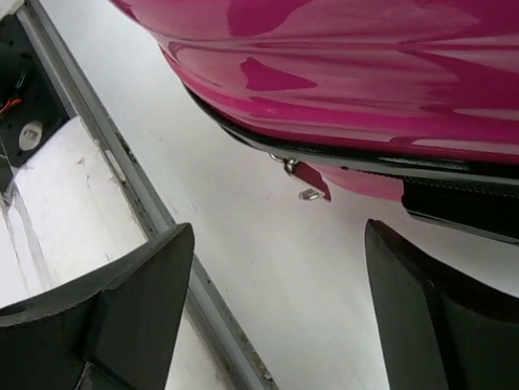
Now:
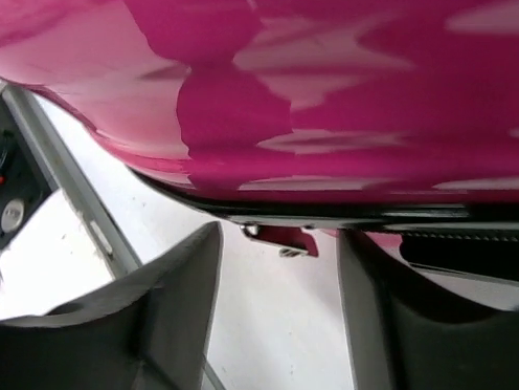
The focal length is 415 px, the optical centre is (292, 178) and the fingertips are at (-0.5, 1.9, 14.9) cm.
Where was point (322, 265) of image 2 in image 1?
[335, 210]
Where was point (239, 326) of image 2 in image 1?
[243, 256]
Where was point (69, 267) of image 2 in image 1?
[85, 189]
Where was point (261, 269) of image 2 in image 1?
[271, 209]
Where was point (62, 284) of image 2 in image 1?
[77, 204]
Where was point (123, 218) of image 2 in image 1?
[139, 150]
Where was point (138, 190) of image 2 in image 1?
[158, 125]
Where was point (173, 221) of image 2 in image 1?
[188, 157]
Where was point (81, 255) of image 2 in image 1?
[97, 180]
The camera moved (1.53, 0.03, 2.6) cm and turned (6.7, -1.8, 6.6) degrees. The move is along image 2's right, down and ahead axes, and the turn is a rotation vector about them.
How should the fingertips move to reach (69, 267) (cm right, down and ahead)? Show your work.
Match in image 1: (85, 189)
Lens distortion: small
With the camera's turn undone = (85, 189) rotated by (-6.7, 1.8, -6.6) degrees = (104, 260)
Disparity in x = 104 - 69 = 35 px
Pixels from centre = 104 - 292 = -188 px
Depth = (focal length · move right - pixels from centre · move ahead) / disparity = (415 · 1.53 - (-188) · 2.6) / 35 = (634.95 - (-488.8)) / 35 = 1123.75 / 35 = 32.1 cm
Right of the camera ≈ -17.5 cm
Down from the camera ≈ 7.0 cm
From the fingertips = (right, down, depth) - fingertips = (-17.5, 7.0, 32.1) - (-0.5, 1.9, 14.9) = (-17.0, 5.1, 17.2) cm
Between the fingers? no
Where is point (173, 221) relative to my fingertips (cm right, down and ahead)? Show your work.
Match in image 1: (188, 157)
Lens distortion: small
With the camera's turn undone = (188, 157) rotated by (-6.7, 1.8, -6.6) degrees = (203, 217)
Disparity in x = 203 - 173 = 30 px
Pixels from centre = 203 - 292 = -89 px
Depth = (focal length · move right - pixels from centre · move ahead) / disparity = (415 · 1.53 - (-89) · 2.6) / 30 = (634.95 - (-231.4)) / 30 = 866.35 / 30 = 28.9 cm
Right of the camera = (x - centre x) · depth / focal length = (173 - 292) · 28.9 / 415 = -8.3 cm
Down from the camera = (y - centre y) · depth / focal length = (221 - 178) · 28.9 / 415 = 3.0 cm
From the fingertips = (right, down, depth) - fingertips = (-8.3, 3.0, 28.9) - (-0.5, 1.9, 14.9) = (-7.8, 1.1, 14.0) cm
Between the fingers? no
